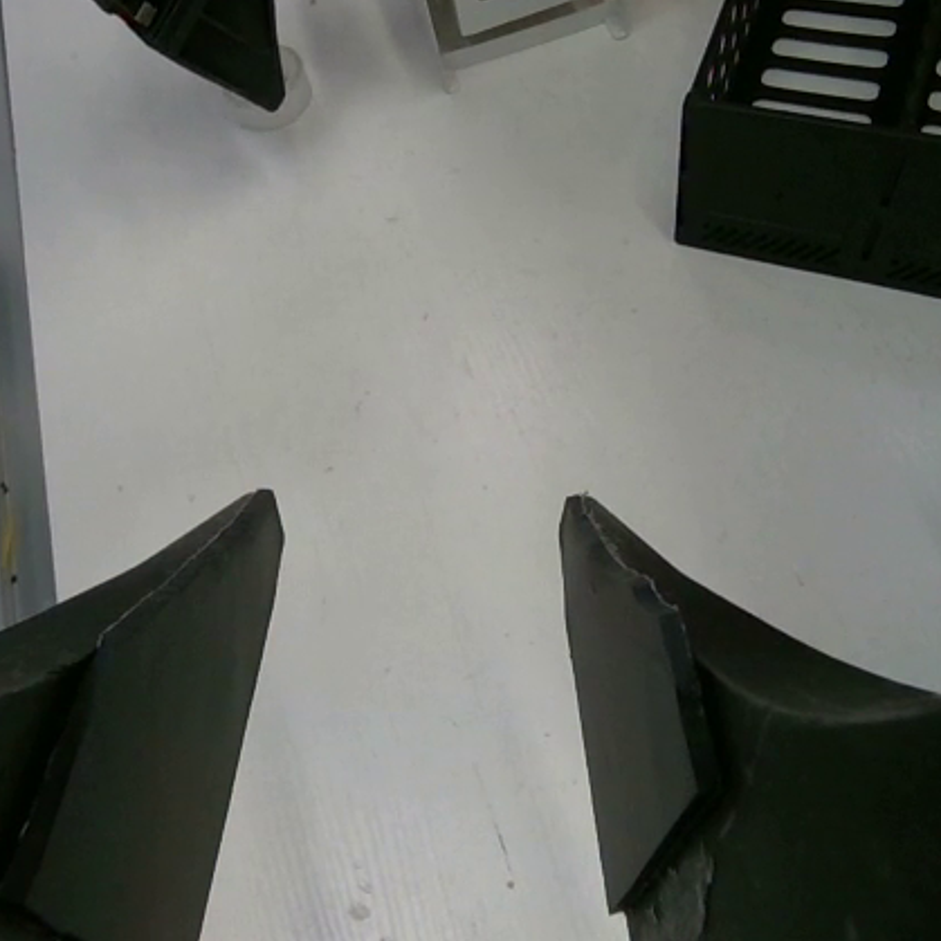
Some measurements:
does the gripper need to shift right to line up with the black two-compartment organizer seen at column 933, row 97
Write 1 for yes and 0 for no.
1
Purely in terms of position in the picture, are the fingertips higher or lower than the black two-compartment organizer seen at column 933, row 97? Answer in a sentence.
The fingertips are lower in the picture.
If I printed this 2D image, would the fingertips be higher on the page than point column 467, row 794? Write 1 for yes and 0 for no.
1.
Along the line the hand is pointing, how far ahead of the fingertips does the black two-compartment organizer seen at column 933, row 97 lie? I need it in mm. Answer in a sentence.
Looking down the gripper's axis, the fingertips are behind the black two-compartment organizer seen at column 933, row 97 by 323 mm.
